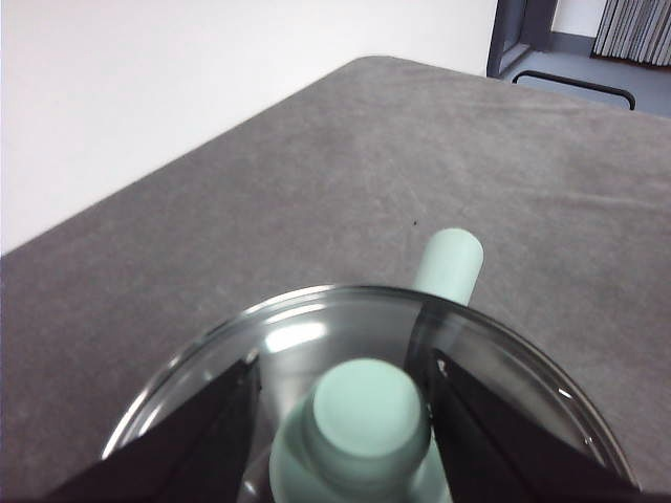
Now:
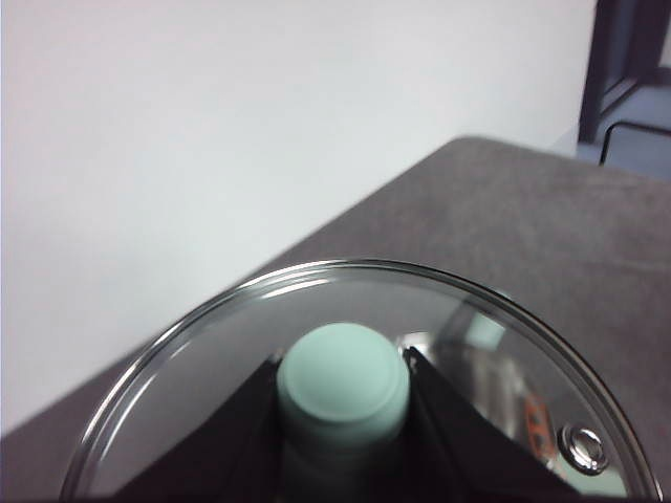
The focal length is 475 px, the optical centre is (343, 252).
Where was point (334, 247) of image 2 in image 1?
[193, 185]
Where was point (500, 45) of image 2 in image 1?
out of view
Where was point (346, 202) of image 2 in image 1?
[211, 127]
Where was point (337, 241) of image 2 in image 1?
[195, 178]
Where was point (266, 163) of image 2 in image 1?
[61, 41]
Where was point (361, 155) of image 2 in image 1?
[229, 57]
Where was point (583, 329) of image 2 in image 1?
[546, 286]
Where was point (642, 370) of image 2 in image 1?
[634, 339]
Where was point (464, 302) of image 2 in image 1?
moved
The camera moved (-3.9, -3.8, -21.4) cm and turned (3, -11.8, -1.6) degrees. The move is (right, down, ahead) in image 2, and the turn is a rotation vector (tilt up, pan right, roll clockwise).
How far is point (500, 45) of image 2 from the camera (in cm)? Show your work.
Same point in image 1: out of view, so can't triangulate
Depth ≈ 97.4 cm
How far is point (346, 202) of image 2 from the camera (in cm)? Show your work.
Same point in image 1: (211, 127)
Lens distortion: small
Corrected for the turn = (211, 127) rotated by (-3, 11.8, 1.6) degrees = (316, 155)
Parallax in y = 155 - 202 = -47 px
Pixels from centre = 155 - 252 = -97 px
Depth = (focal length * move down - pixels from centre * move ahead) / parallax = (475 * (-3.8) - (-97) * (-21.4)) / (-47) = (-1805 - 2075.8) / (-47) = -3880.8 / (-47) = 82.6 cm
